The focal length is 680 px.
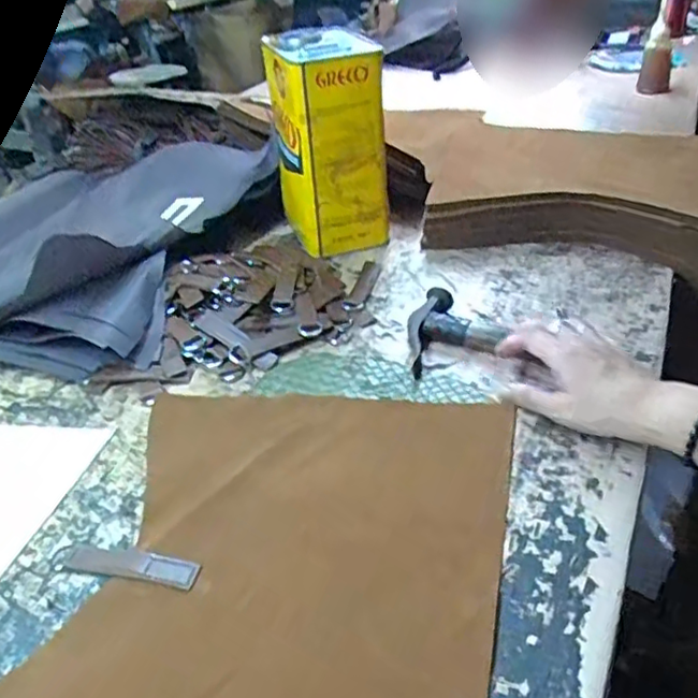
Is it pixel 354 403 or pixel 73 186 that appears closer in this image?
pixel 354 403

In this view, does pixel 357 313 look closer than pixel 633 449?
No

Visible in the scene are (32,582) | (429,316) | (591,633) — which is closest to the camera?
(591,633)

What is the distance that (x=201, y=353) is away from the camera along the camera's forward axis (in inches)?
26.54

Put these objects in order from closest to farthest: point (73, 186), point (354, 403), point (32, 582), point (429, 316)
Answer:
point (32, 582) < point (354, 403) < point (429, 316) < point (73, 186)

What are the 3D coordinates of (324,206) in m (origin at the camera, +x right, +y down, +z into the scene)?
(-0.029, -0.171, 0.820)

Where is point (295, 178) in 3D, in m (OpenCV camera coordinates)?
(-0.065, -0.209, 0.836)

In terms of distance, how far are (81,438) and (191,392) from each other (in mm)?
103

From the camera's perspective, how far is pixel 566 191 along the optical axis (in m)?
0.84

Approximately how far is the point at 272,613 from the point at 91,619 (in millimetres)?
119

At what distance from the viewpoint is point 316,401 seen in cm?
59.8

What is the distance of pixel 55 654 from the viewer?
0.42 meters

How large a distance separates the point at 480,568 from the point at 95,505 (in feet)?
0.96

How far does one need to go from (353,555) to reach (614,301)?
42.3 centimetres

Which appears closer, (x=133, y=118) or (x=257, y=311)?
(x=257, y=311)

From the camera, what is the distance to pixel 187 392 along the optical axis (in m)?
0.64

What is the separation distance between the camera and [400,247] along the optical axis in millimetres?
871

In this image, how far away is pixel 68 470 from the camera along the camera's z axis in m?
0.57

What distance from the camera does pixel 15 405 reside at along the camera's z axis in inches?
25.46

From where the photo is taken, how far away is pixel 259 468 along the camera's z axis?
0.54 meters

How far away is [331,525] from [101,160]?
36.73 inches

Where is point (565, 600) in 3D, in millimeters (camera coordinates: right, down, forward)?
(135, 157, 426)

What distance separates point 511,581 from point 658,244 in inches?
19.59
